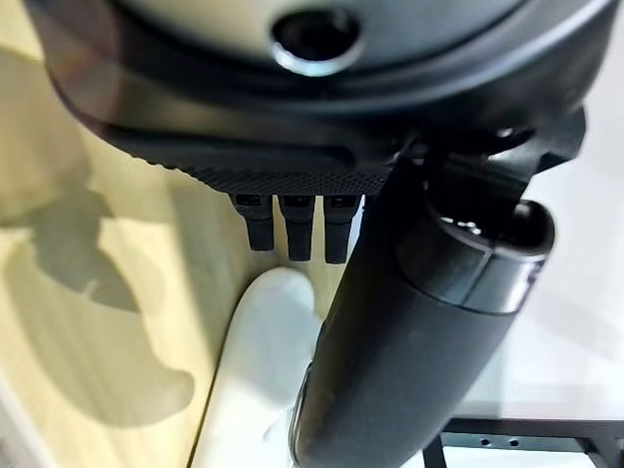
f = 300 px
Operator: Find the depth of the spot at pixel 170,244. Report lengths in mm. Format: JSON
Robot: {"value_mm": 154}
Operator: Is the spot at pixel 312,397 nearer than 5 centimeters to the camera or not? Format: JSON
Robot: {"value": false}
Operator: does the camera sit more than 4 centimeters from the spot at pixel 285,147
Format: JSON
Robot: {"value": true}
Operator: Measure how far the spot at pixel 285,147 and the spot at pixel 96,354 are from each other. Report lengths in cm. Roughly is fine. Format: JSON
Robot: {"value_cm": 11}
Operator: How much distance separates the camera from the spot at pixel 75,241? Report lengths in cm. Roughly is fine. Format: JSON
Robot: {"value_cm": 11}
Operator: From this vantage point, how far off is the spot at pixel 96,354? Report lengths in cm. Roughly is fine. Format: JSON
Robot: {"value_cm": 11}
